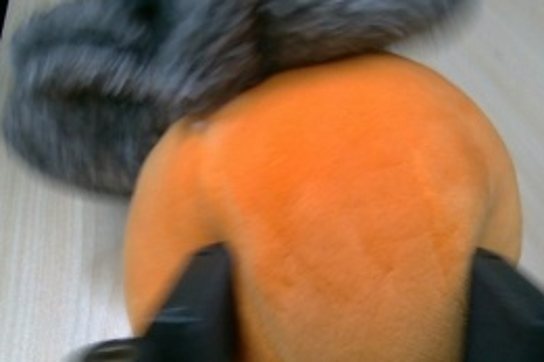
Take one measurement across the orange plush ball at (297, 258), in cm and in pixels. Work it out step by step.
Actual size ≈ 8.1 cm
Opposite edges: (133, 205), (464, 312)
Size in pixels = √((464 − 133)² + (312 − 205)²) = 348 px
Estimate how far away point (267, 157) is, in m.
0.092
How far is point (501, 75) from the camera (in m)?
0.315
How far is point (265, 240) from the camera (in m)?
0.087
